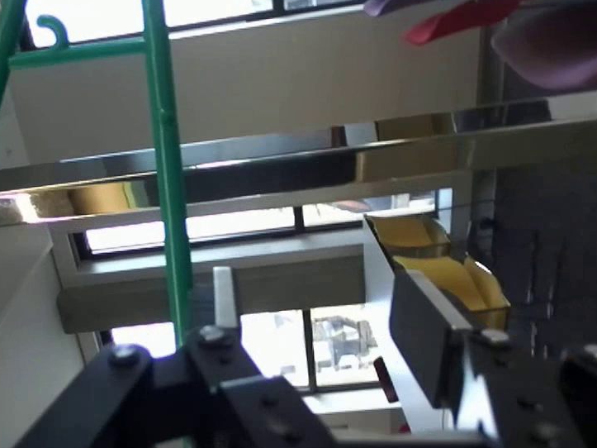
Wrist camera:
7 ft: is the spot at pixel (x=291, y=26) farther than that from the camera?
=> yes
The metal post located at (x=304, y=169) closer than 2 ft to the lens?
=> yes
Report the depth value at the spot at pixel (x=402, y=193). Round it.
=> 13 ft
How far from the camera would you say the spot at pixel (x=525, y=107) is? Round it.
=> 1 ft
